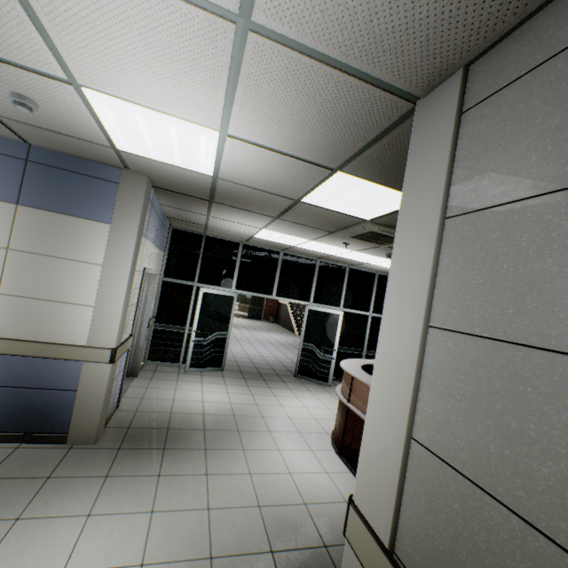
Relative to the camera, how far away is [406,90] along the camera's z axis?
58.1 inches

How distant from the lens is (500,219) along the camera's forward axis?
3.38ft

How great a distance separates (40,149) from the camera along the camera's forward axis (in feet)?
10.5

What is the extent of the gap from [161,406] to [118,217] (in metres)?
3.04

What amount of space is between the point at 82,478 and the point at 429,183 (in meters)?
3.89

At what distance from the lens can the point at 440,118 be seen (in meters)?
1.36

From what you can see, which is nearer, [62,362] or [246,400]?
[62,362]

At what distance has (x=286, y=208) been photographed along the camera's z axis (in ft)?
12.6

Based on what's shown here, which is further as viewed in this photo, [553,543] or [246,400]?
[246,400]

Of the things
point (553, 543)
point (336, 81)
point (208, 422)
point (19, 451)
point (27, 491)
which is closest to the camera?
point (553, 543)

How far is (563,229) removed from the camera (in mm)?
845

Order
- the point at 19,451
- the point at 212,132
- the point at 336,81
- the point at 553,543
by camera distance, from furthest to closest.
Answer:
the point at 19,451
the point at 212,132
the point at 336,81
the point at 553,543

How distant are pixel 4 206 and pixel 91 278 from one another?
3.72 ft

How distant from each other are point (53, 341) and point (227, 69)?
3.42m

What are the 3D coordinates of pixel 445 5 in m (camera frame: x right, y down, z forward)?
(0.60, -1.03, 1.05)

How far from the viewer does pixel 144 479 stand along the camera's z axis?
9.65 ft

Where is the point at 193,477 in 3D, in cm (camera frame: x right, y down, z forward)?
(-98, 212, 310)

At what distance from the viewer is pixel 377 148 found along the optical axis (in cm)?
205

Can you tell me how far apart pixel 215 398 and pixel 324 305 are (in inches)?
152

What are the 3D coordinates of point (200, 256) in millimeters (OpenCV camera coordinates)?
(-2038, -658, 6902)

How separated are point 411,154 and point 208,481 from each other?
3.57 metres

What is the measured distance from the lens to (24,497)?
8.14 ft

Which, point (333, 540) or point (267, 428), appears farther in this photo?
point (267, 428)
